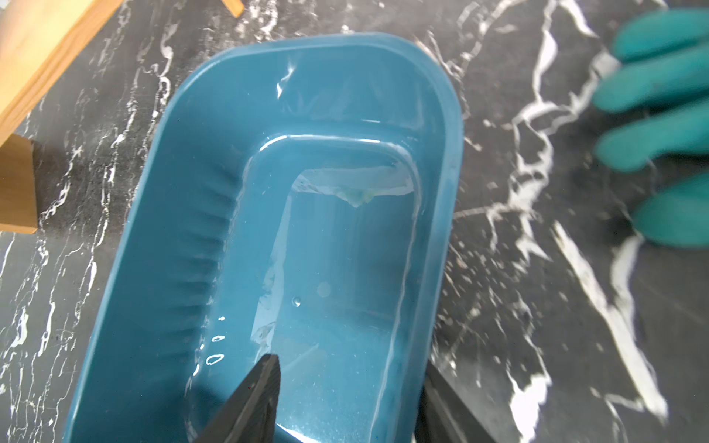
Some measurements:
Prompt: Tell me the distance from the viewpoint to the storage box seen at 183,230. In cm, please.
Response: 17.5 centimetres.

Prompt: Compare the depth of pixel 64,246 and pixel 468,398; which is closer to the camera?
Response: Pixel 468,398.

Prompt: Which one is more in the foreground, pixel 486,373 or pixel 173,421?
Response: Pixel 486,373.

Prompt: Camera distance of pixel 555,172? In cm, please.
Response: 13.2 centimetres.

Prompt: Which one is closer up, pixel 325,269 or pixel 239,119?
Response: Pixel 325,269.

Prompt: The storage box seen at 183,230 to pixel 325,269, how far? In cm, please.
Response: 10.5 centimetres.

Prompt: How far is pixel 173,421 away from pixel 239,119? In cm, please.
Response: 20.4 centimetres.

